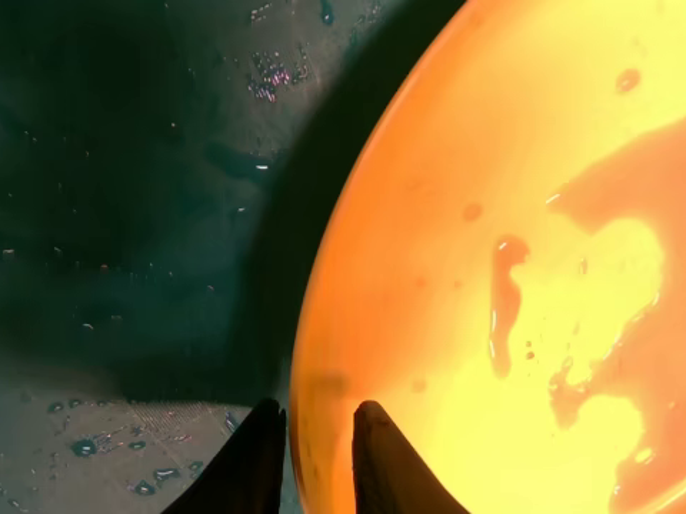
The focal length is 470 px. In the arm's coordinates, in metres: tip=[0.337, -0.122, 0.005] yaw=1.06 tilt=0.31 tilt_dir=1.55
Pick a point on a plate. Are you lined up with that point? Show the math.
Plate: at (546, 244)
Going straight down, the gripper lands at: (304, 397)
Error right in the picture: about 0.064 m
Error up in the picture: about 0.030 m
Picture right, in the arm's axes = (cos(yaw), sin(yaw)) = (cos(1.06), sin(1.06)) = (0.489, 0.872)
Picture up, in the arm's axes = (-sin(yaw), cos(yaw)) = (-0.872, 0.489)
Move = error right * picture right + error up * picture up = 0.064 * (0.489, 0.872) + 0.030 * (-0.872, 0.489) = (0.005, 0.070) m
Goal = tip + move = (0.337, -0.122) + (0.005, 0.070) = (0.342, -0.052) m
Distance to move = sqrt(0.005^2 + 0.070^2) = 0.070 m
Lined up (within 0.02 m)? 0.070 >= 0.02, so no
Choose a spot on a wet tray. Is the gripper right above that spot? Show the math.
Wet tray: at (32, 214)
Going straight down, the gripper lands at: (304, 397)
Error right in the picture: about -0.048 m
Error up in the picture: about 0.044 m
Picture right, in the arm's axes = (cos(yaw), sin(yaw)) = (cos(1.06), sin(1.06)) = (0.489, 0.872)
Picture up, in the arm's axes = (-sin(yaw), cos(yaw)) = (-0.872, 0.489)
Move = error right * picture right + error up * picture up = -0.048 * (0.489, 0.872) + 0.044 * (-0.872, 0.489) = (-0.062, -0.020) m
Goal = tip + move = (0.337, -0.122) + (-0.062, -0.020) = (0.275, -0.142) m
Distance to move = sqrt((-0.062)^2 + (-0.020)^2) = 0.065 m
Lined up (within 0.02 m)? 0.065 >= 0.02, so no
